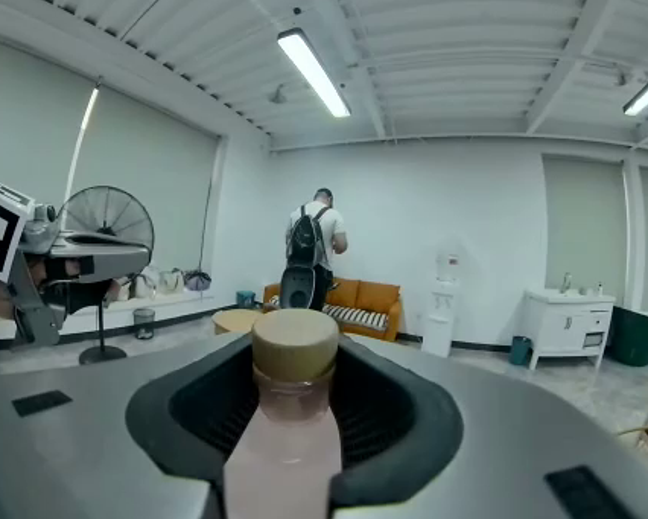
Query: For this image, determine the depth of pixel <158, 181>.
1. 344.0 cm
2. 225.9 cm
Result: 2. 225.9 cm
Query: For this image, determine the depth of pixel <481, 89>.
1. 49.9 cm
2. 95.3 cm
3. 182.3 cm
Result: 3. 182.3 cm
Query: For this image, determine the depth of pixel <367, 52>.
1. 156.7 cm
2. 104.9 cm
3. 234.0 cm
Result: 1. 156.7 cm
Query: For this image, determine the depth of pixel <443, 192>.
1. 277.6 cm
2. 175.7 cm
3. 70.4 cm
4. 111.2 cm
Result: 1. 277.6 cm
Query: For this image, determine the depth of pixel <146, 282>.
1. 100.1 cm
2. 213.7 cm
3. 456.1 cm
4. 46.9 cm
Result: 2. 213.7 cm
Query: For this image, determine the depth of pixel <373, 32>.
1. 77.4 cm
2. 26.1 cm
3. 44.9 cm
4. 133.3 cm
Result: 4. 133.3 cm
